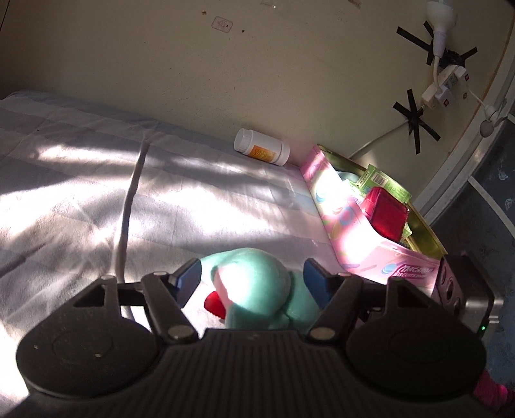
<question>Would shifting the white pill bottle at pixel (262, 150) to the right, in the camera's view, reduce its clearance from the red pouch?</question>
<answer>yes</answer>
<question>If I'm looking into the lens and want the white pill bottle at pixel (262, 150) moved next to the red pouch, do I move it to my right or left?</question>
<answer>left</answer>
